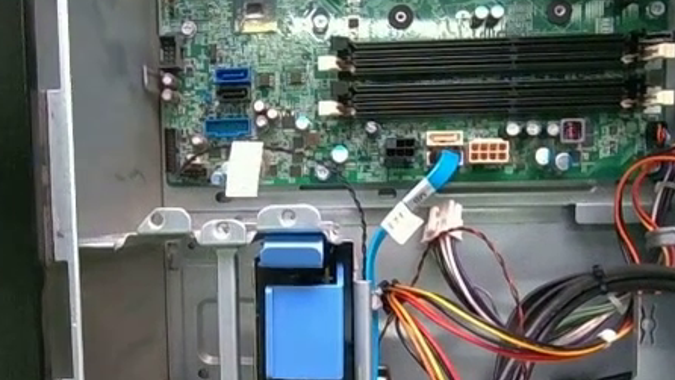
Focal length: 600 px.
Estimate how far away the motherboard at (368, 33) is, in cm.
28.3
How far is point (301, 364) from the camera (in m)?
0.164
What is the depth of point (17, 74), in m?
0.149
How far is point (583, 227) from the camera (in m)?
0.301
